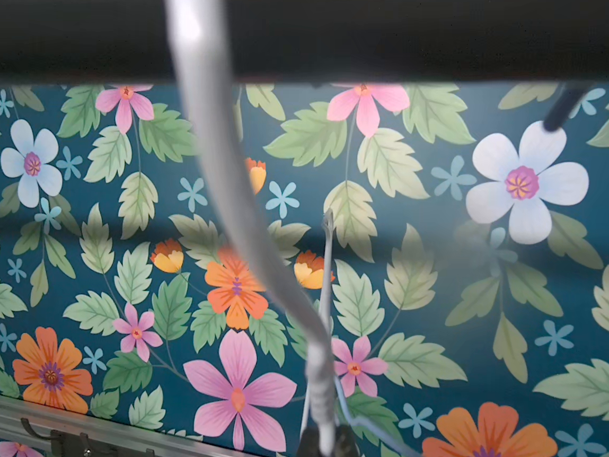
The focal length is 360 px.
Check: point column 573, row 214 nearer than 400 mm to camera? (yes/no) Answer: yes
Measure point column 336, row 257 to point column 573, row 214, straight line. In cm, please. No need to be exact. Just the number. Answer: 19
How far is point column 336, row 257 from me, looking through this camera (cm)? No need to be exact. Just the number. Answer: 33
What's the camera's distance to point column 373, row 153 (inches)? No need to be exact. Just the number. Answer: 12
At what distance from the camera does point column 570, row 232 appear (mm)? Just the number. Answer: 268
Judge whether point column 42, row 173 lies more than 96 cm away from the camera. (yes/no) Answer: no
